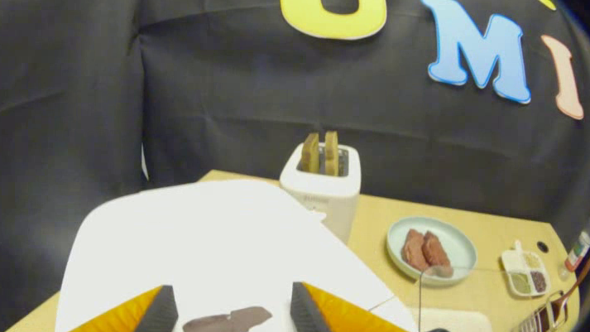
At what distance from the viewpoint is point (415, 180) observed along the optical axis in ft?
2.41

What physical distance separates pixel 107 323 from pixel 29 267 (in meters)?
0.81

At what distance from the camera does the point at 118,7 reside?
0.60 metres

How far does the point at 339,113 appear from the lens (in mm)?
723

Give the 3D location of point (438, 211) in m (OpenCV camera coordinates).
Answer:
(0.428, 0.137, 0.678)

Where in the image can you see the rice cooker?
(210, 242)

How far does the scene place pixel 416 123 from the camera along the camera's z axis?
67.9 centimetres

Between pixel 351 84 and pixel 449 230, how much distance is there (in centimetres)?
49.3

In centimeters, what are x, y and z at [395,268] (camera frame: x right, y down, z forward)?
(21.4, 22.3, 47.0)

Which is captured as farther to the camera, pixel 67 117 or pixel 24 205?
pixel 67 117

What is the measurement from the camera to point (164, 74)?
787mm

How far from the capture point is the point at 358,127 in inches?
28.52

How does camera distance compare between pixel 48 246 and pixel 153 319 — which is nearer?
pixel 153 319

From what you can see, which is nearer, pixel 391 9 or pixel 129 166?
pixel 391 9

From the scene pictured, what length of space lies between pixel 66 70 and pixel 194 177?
2.050ft

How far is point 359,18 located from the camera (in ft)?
2.06

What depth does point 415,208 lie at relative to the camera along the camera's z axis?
69.2cm

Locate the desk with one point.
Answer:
(491,225)

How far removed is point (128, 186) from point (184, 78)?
1.581 feet
